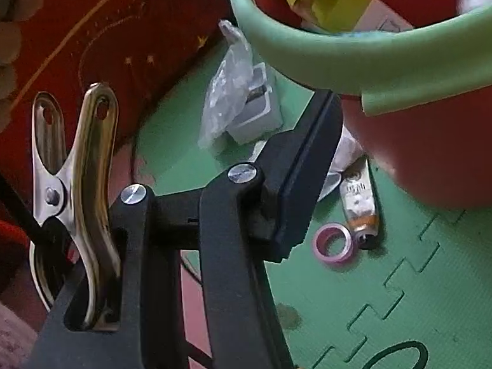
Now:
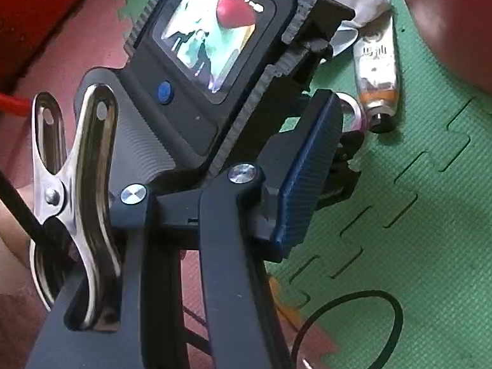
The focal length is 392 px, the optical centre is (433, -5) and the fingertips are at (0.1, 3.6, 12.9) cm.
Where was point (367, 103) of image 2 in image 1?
[354, 228]
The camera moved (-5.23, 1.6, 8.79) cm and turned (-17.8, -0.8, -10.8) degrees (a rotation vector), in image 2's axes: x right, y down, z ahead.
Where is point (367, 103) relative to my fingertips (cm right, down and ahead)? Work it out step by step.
In image 1: (354, 228)
Lens distortion: too large to triangulate
Depth: about 29.2 cm
Right of the camera: about -5.1 cm
Down from the camera: about 8.4 cm
From the fingertips = (right, down, depth) - fingertips = (-5.1, 8.4, 29.2) - (0.1, 3.6, 12.9) = (-5.2, 4.8, 16.3) cm
Between the fingers? no
